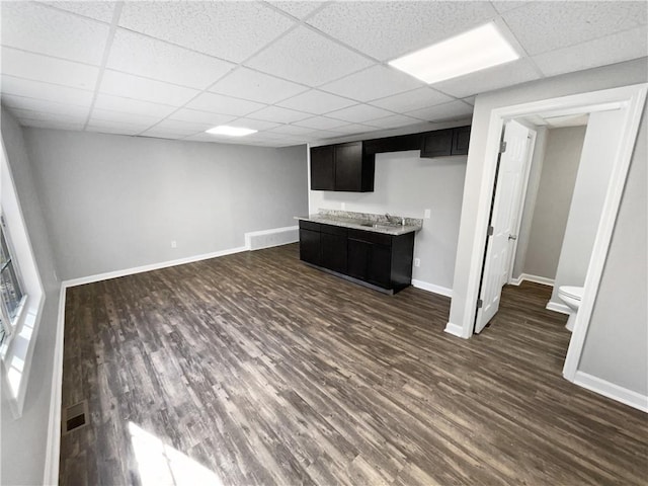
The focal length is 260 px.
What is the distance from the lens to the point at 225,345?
2633mm

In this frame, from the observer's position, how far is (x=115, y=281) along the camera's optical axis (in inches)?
166

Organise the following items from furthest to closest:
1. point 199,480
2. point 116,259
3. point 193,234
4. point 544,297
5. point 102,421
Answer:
point 193,234 → point 116,259 → point 544,297 → point 102,421 → point 199,480

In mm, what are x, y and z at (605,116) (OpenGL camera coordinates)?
(3026, 1353, -2777)

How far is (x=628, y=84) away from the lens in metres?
1.64

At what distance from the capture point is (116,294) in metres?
3.77

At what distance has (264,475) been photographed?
1459mm

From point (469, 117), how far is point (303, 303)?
3089 millimetres

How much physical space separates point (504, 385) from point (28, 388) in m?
3.21

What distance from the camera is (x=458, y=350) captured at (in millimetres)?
2527

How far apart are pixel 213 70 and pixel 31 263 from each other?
2520 millimetres

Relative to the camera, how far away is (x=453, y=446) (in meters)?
1.61

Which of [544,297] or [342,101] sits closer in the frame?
[342,101]

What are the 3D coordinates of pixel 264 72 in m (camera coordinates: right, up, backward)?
(-0.40, 1.16, -1.76)

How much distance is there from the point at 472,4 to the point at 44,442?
3.12m

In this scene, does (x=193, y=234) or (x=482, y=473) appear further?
(x=193, y=234)

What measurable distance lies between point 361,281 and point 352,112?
2.42 meters

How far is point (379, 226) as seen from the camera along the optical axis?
4.05 m

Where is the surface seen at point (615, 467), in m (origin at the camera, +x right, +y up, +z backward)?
(1.67, -1.29, -1.49)

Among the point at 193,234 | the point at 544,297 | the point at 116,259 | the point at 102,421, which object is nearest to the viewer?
the point at 102,421

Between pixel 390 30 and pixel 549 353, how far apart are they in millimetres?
3040

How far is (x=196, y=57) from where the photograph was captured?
154 cm
